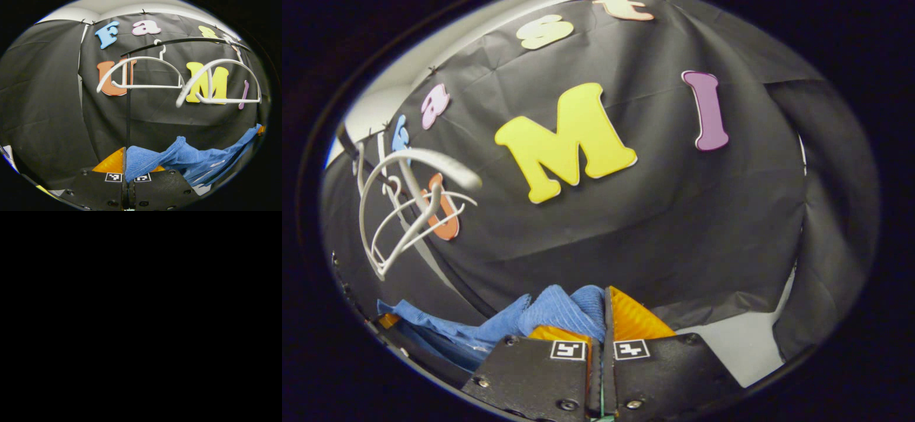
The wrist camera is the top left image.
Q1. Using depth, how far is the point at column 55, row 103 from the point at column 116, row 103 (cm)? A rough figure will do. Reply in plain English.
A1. The point at column 55, row 103 and the point at column 116, row 103 sit about 44 centimetres from each other.

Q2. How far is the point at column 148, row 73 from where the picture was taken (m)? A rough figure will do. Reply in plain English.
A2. In this image, the depth of the point at column 148, row 73 is roughly 0.56 metres.

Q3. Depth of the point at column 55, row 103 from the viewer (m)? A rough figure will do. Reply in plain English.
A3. The camera is separated from the point at column 55, row 103 by 0.42 metres.

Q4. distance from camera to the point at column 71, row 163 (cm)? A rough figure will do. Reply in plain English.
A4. The depth of the point at column 71, row 163 is 52 centimetres.

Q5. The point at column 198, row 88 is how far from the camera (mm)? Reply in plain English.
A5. The point at column 198, row 88 has a depth from the camera of 483 millimetres.

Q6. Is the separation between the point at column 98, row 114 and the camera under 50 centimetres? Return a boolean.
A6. false

